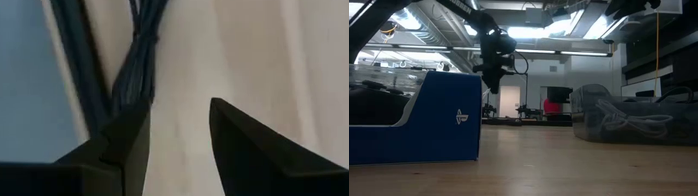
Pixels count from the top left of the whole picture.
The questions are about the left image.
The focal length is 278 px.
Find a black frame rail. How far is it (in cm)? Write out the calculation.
Location: (72, 51)
Endpoints: (56, 20), (86, 12)
Size in the image = √((86 − 56)² + (20 − 12)²) = 31 px
True size ≈ 2.5 cm
Depth = focal length × true size ÷ size in the image = 278 × 2.5 ÷ 31 = 22.4 cm
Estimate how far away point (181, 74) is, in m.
0.231
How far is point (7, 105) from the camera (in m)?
1.419
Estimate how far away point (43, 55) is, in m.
1.328
